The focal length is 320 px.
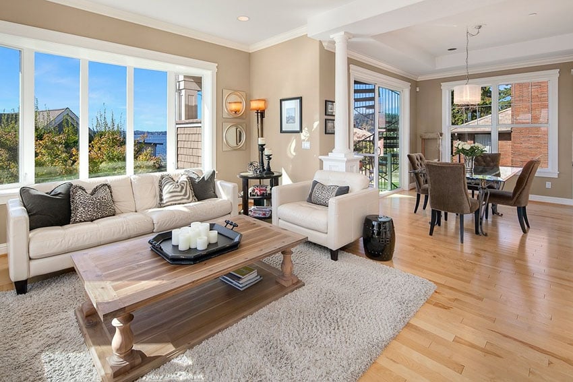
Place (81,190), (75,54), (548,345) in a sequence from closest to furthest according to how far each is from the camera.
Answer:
(548,345) < (81,190) < (75,54)

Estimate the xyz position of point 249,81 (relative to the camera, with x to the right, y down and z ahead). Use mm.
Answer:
(-642, -1921, 5629)

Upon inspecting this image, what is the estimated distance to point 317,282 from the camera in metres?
2.69

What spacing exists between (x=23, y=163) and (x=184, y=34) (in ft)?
8.75

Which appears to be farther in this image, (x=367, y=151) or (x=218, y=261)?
(x=367, y=151)

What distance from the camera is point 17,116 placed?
3.54 meters

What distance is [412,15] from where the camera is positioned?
3672 mm

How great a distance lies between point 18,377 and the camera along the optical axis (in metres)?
1.63

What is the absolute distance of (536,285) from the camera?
267cm

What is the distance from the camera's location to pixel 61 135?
3.87 m

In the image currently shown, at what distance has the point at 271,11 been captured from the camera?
4105 mm

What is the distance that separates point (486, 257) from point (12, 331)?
3.99 meters

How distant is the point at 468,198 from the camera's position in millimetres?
3734

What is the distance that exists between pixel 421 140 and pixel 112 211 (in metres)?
6.71

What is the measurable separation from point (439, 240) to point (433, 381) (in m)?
2.48

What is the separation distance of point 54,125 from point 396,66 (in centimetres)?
586

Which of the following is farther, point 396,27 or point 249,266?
point 396,27

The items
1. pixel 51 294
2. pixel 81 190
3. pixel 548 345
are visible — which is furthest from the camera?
pixel 81 190

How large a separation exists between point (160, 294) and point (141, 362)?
1.25 feet

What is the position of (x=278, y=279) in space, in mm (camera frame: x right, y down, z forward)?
(-62, 717, 2596)

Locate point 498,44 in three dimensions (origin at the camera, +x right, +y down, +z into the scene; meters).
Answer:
(3.85, -2.67, 5.85)

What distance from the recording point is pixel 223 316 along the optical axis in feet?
7.01
